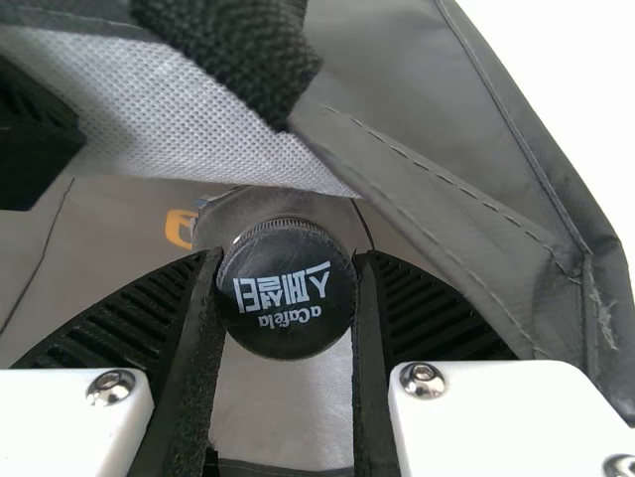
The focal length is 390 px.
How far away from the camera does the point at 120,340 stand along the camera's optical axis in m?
0.08

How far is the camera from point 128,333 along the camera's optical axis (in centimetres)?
8.2

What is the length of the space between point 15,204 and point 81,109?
0.082 feet

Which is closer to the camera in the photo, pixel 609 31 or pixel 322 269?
pixel 322 269

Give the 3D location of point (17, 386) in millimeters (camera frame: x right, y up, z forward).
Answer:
(-49, -24, 63)

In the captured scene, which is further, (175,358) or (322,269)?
(322,269)

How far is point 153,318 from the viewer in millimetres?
87

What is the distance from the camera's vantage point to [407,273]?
106mm

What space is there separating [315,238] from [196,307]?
0.03 m

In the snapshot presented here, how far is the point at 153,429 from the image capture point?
0.06 m

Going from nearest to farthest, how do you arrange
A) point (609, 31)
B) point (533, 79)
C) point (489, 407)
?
point (489, 407)
point (609, 31)
point (533, 79)

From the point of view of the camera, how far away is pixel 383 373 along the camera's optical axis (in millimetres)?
73

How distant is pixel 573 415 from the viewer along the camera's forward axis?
0.189 feet

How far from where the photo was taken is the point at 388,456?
0.06 metres

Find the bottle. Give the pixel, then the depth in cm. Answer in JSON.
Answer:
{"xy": [286, 299], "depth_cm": 10.5}

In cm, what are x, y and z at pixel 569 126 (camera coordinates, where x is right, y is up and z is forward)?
(20.5, 9.1, 31.6)

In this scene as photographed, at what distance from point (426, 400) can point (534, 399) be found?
1.7 centimetres

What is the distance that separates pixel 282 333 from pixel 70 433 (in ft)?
0.19
